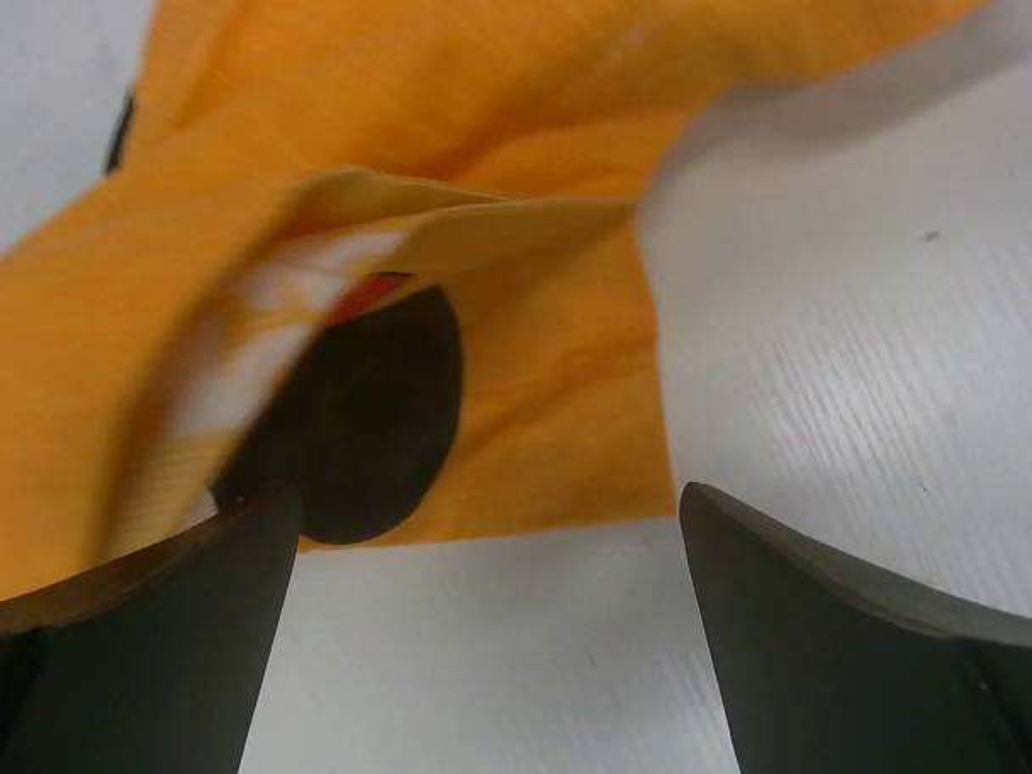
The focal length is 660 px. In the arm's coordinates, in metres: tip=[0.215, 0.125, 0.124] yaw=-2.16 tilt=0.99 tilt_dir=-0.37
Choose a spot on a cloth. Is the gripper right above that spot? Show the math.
Cloth: at (75, 398)
Going straight down, the gripper lands at: (580, 482)
Offset right in the picture ≈ -0.060 m
Offset up in the picture ≈ 0.019 m
Picture right, in the arm's axes = (cos(yaw), sin(yaw)) = (cos(-2.16), sin(-2.16)) = (-0.556, -0.831)
Picture up, in the arm's axes = (-sin(yaw), cos(yaw)) = (0.831, -0.556)
Move = offset right × picture right + offset up × picture up = -0.060 × (-0.556, -0.831) + 0.019 × (0.831, -0.556) = (0.049, 0.039) m
New position = tip + move = (0.215, 0.125) + (0.049, 0.039) = (0.264, 0.164) m
Distance to move = √(0.049² + 0.039²) = 0.063 m
Lined up (within 0.02 m)? 0.063 ≥ 0.02, so no
